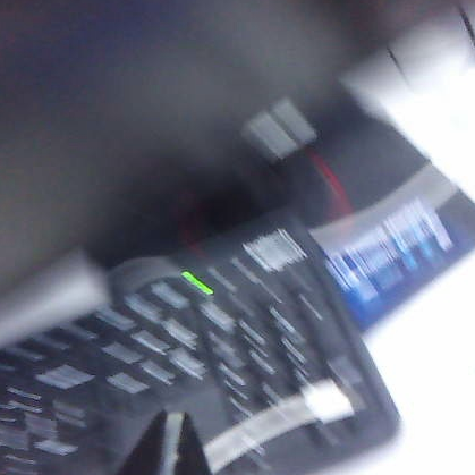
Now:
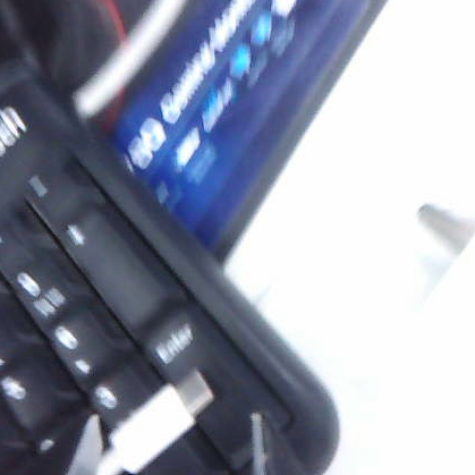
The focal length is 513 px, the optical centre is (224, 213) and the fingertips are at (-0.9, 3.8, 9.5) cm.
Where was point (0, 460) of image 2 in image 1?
[251, 397]
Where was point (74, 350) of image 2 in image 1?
[303, 364]
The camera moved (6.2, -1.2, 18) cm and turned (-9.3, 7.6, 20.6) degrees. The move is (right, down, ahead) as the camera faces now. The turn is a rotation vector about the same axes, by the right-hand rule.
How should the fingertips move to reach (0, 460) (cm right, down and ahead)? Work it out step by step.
Match in image 1: (251, 397)
Lens distortion: small
Corrected for the turn = (251, 397) rotated by (9.3, -7.6, -20.6) degrees = (230, 300)
Parallax in x = 230 - 0 = 230 px
Pixels from centre = 230 - 224 = 6 px
Depth = (focal length * move right - pixels from centre * move ahead) / parallax = (513 * 6.2 - 6 * 18) / 230 = (3180.6 - 108) / 230 = 3072.6 / 230 = 13.4 cm
Right of the camera = (x - centre x) * depth / focal length = (0 - 224) * 13.4 / 513 = -5.9 cm
Down from the camera = (y - centre y) * depth / focal length = (460 - 213) * 13.4 / 513 = 6.5 cm
From the fingertips = (right, down, depth) - fingertips = (-5.9, 6.5, 13.4) - (-0.9, 3.8, 9.5) = (-5.0, 2.7, 3.9) cm
Between the fingers? no
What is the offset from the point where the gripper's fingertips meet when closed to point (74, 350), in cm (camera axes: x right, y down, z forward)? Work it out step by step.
Match in image 1: (303, 364)
Lens distortion: small
Corrected for the turn = (303, 364) rotated by (9.3, -7.6, -20.6) degrees = (266, 253)
Parallax in x = 266 - 74 = 192 px
Pixels from centre = 266 - 224 = 42 px
Depth = (focal length * move right - pixels from centre * move ahead) / parallax = (513 * 6.2 - 42 * 18) / 192 = (3180.6 - 756) / 192 = 2424.6 / 192 = 12.6 cm
Right of the camera = (x - centre x) * depth / focal length = (74 - 224) * 12.6 / 513 = -3.7 cm
Down from the camera = (y - centre y) * depth / focal length = (350 - 213) * 12.6 / 513 = 3.4 cm
From the fingertips = (right, down, depth) - fingertips = (-3.7, 3.4, 12.6) - (-0.9, 3.8, 9.5) = (-2.8, -0.4, 3.1) cm
Between the fingers? no
